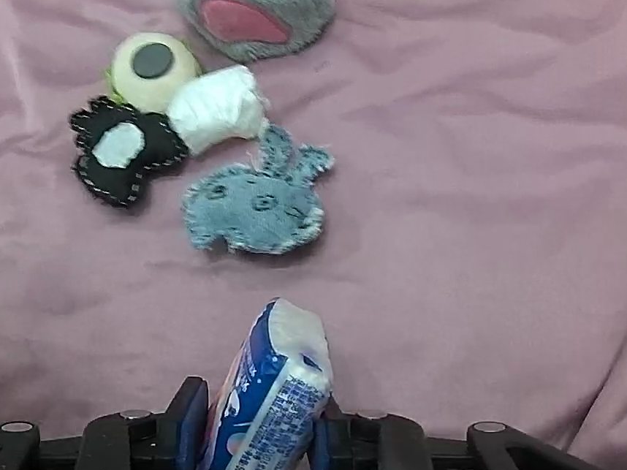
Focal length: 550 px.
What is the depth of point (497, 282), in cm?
20.6
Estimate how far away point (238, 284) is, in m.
0.236
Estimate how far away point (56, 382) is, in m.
0.240
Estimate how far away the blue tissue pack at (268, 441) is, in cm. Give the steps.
Actual size ≈ 1.9 cm
Opposite edges: (215, 417), (301, 457)
Size in the image = √((301 − 215)² + (457 − 417)²) = 95 px
Depth = focal length × actual size ÷ size in the image = 550 × 1.9 ÷ 95 = 11.0 cm
